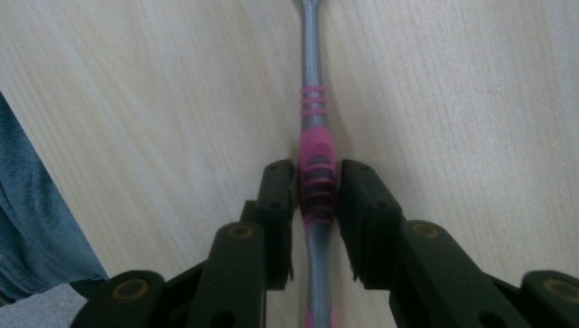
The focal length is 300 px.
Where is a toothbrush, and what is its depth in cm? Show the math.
Pixel: (316, 166)
Edges: (299, 164), (335, 164)
Span in pixels = 335 - 299 = 36 px
Actual span: about 1.1 cm
Depth = focal length * actual span / span in pixels = 300 * 1.1 / 36 = 9.2 cm
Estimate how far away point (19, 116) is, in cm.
12.4
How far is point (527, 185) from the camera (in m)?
0.104
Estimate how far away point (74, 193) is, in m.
0.131
